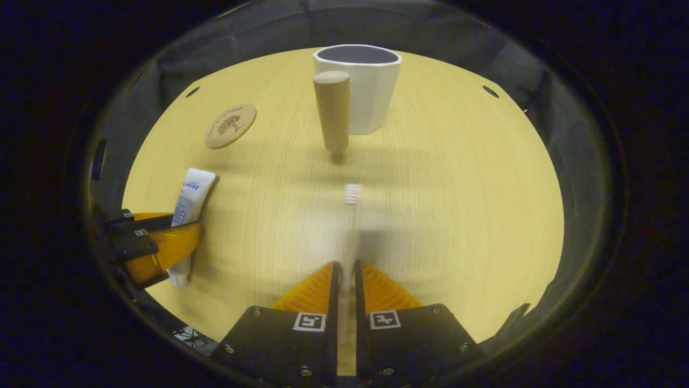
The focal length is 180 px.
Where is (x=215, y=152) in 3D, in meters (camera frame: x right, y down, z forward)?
(-0.183, -0.073, 0.182)

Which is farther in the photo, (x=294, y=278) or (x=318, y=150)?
(x=318, y=150)

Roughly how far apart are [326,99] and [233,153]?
0.524 ft

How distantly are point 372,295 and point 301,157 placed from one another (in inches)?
6.27

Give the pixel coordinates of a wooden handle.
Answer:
(332, 113)

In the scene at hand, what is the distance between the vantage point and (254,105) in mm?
205

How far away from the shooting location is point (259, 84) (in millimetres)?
225

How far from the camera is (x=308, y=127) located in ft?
0.62

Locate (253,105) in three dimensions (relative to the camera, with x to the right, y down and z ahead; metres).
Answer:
(-0.144, -0.164, 0.203)

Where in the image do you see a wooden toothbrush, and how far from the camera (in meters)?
(351, 215), 0.156 meters

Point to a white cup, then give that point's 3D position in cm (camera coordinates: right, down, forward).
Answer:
(361, 89), at (1.4, -10.3, 11.6)

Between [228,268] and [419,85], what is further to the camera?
[419,85]

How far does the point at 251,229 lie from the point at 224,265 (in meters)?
0.06

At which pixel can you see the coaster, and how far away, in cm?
(230, 125), 19.1 cm

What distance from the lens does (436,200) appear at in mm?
157

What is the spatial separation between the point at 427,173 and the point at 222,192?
0.23 metres

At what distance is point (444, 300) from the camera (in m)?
0.13

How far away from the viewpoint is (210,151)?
183 mm

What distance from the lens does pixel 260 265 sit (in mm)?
144

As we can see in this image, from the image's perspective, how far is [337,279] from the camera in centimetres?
11.6
